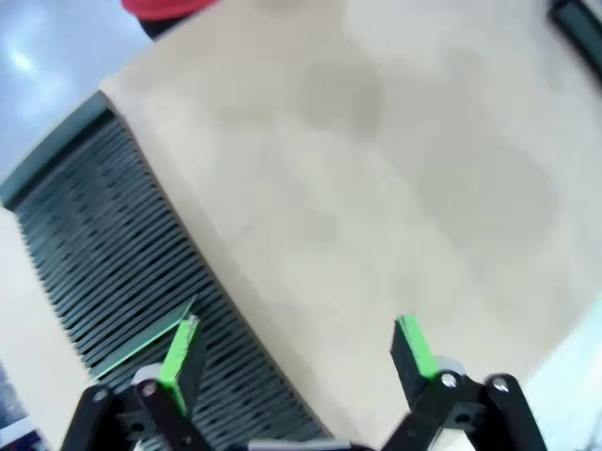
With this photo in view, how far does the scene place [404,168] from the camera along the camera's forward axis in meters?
0.34

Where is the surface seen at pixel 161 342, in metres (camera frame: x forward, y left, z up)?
(0.291, 0.131, -0.105)

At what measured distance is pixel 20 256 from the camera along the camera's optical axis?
315mm

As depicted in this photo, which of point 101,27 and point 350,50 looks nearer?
point 350,50

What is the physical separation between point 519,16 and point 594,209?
304 mm

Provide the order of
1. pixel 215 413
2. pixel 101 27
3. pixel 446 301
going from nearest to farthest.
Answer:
pixel 215 413 → pixel 446 301 → pixel 101 27

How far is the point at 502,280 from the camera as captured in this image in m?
0.32

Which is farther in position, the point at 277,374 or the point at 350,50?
the point at 350,50

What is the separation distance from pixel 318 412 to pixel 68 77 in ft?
5.87

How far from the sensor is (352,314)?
0.32 meters

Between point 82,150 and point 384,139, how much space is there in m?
0.33

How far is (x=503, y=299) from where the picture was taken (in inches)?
12.62

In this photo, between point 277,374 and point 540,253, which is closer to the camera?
point 277,374

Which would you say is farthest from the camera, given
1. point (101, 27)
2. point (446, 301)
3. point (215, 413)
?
point (101, 27)

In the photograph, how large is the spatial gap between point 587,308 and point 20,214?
710 mm

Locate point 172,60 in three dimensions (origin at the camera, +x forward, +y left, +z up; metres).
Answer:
(0.351, 0.152, 0.203)

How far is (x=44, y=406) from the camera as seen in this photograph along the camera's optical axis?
29.1 cm

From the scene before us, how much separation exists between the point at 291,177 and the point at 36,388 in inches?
15.86

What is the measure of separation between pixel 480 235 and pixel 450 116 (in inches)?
5.33

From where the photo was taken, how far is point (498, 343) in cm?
31.5

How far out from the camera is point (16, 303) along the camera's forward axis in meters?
0.31

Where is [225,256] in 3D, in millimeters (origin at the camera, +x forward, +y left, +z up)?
(324, 73, -25)

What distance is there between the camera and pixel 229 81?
1.138 feet
